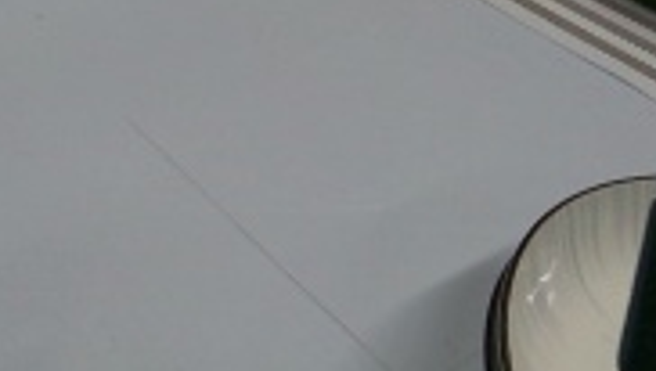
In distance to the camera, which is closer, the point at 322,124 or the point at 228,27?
the point at 322,124

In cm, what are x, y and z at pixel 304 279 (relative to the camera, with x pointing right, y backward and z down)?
(-0.8, -23.8, 2.8)

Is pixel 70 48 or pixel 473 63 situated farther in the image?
pixel 473 63

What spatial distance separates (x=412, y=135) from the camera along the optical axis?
12.20 inches

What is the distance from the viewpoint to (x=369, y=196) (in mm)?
276

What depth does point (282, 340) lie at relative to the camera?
0.219m

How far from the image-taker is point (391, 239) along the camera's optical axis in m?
0.262

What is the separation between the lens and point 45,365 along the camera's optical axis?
19.0 centimetres

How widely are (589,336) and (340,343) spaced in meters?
0.064

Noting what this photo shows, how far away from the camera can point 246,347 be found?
0.701 ft

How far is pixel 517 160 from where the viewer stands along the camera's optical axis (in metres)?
0.315

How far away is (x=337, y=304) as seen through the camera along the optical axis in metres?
0.234

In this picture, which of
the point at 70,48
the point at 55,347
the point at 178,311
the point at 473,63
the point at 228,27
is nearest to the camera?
the point at 55,347

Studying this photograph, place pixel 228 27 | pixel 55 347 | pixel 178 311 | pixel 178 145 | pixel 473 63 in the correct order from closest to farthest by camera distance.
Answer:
1. pixel 55 347
2. pixel 178 311
3. pixel 178 145
4. pixel 228 27
5. pixel 473 63

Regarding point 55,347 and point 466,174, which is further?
point 466,174

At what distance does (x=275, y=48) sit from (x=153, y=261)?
136 millimetres

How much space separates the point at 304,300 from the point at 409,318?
31 millimetres

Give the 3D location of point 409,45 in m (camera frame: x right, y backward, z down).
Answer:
(0.034, -0.362, -0.062)

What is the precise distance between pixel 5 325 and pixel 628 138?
25.8 cm

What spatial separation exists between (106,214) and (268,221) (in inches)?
2.05

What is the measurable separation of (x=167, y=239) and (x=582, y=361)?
11.7cm

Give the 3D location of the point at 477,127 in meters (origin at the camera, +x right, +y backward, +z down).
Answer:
(0.056, -0.324, -0.022)

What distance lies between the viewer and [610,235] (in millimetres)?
233
